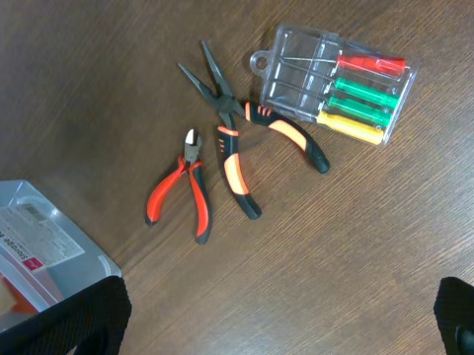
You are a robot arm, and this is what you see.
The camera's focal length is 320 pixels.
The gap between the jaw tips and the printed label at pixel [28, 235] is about 32.4cm.
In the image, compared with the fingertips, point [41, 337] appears lower.
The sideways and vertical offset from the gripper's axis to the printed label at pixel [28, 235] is 24.5cm left and 10.8cm down.
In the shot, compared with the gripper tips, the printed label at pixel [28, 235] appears higher.
